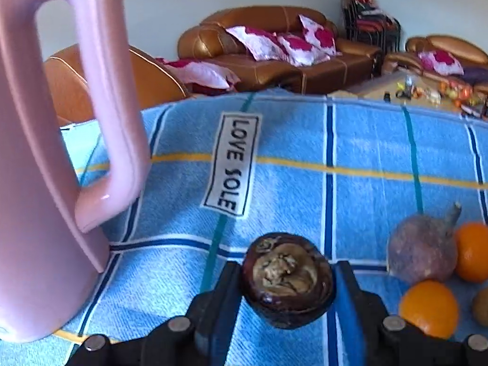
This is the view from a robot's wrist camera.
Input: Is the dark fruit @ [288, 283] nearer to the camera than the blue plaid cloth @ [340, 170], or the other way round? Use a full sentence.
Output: Comparing how far the blue plaid cloth @ [340, 170] and the dark fruit @ [288, 283] are from the camera, the nearer is the dark fruit.
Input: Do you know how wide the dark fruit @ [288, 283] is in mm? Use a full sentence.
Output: From the image, the width of the dark fruit @ [288, 283] is estimated at 34mm.
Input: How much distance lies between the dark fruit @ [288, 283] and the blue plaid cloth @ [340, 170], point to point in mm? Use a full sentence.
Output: A straight line from the dark fruit @ [288, 283] to the blue plaid cloth @ [340, 170] would be 147mm long.
